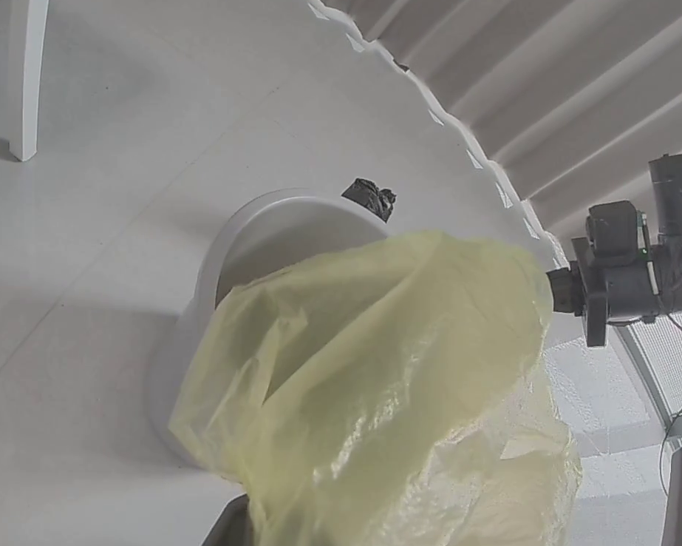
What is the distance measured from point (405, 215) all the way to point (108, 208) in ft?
2.016

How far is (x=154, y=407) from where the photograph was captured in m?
0.364

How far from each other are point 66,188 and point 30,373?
237 mm

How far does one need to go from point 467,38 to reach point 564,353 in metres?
1.052

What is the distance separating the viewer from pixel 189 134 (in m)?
0.559

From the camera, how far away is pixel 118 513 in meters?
0.292

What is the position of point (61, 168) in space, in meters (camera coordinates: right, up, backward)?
(-0.347, 0.141, -0.396)

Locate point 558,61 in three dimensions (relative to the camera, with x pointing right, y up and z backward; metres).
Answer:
(0.706, 0.656, -1.077)

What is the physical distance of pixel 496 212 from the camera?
1246 mm

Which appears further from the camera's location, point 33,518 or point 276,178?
point 276,178

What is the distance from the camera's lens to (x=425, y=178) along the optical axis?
100.4 cm

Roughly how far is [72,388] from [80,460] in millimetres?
75

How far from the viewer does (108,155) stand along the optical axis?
0.449m

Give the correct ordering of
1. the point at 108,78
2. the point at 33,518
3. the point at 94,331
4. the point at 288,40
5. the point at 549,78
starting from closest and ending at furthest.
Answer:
the point at 33,518 → the point at 94,331 → the point at 108,78 → the point at 288,40 → the point at 549,78

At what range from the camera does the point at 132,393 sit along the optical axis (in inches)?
13.95

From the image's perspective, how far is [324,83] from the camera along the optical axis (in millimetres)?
901

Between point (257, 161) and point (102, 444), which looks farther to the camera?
point (257, 161)

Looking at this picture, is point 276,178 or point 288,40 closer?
point 276,178

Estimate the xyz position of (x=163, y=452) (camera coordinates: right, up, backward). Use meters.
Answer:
(-0.182, -0.192, -0.350)

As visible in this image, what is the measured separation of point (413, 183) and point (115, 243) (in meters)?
0.724

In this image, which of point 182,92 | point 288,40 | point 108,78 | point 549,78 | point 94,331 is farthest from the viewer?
point 549,78

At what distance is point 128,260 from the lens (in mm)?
413

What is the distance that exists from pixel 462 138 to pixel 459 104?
4.98 inches
